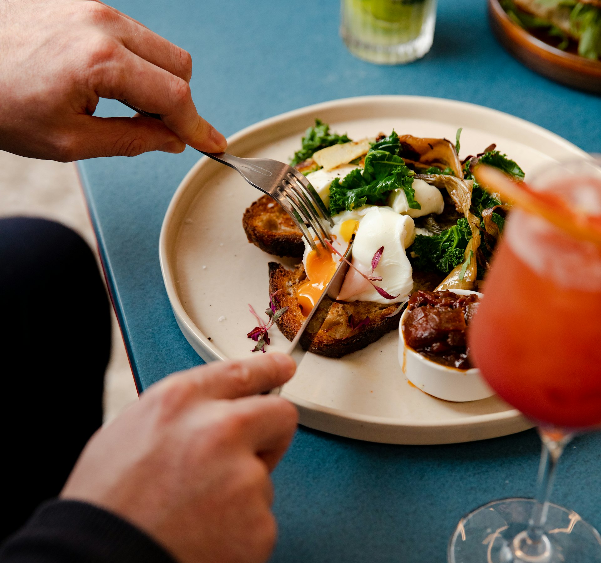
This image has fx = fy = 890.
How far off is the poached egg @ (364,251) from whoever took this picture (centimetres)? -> approximately 51.6 centimeters
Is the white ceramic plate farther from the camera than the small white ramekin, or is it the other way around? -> the white ceramic plate
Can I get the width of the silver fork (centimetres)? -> approximately 2.2 centimeters
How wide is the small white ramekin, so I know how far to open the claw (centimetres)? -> approximately 5.9 centimeters
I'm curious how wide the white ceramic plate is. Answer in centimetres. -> approximately 27.0 centimeters
